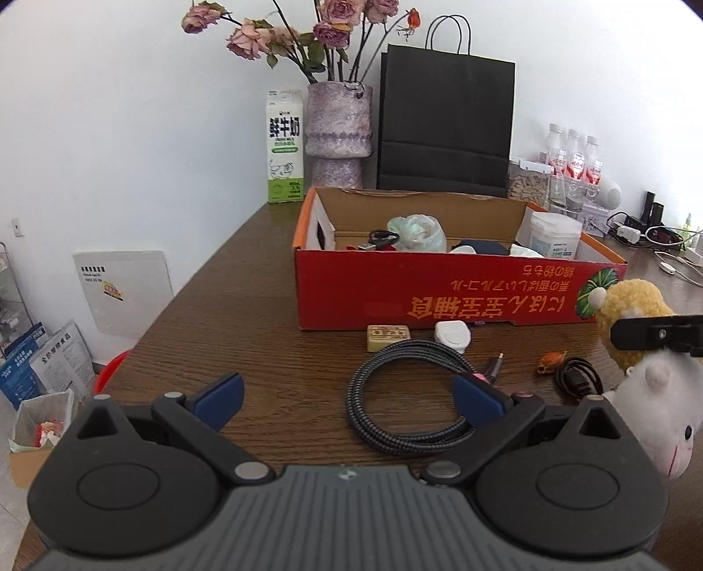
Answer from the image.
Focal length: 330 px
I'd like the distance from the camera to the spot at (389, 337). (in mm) 240 mm
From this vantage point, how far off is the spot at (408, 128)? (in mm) 543 mm
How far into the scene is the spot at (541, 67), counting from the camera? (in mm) 526 mm
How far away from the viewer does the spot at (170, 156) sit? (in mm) 681 mm
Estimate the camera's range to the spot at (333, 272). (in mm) 234 mm
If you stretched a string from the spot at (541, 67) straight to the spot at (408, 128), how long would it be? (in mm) 402 mm
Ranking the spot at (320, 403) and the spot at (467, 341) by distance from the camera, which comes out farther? The spot at (467, 341)
